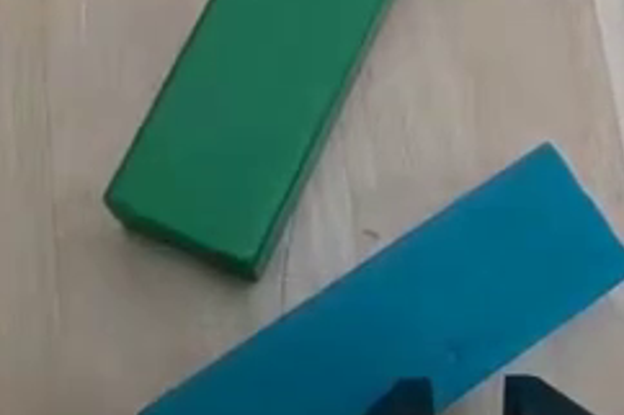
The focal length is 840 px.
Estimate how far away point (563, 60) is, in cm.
14.3
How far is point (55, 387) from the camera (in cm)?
12.5
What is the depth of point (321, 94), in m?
0.124
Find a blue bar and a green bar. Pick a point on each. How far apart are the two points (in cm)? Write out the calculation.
Blue bar: at (516, 259), depth ≈ 12.2 cm
Green bar: at (212, 173), depth ≈ 12.0 cm
Offset across the image ≈ 4.5 cm
Depth offset = 12.2 - 12.0 = 0.2 cm
Straight-line distance = sqrt(offset across the image^2 + depth offset^2) = sqrt(4.5^2 + 0.2^2) = 4.5 cm
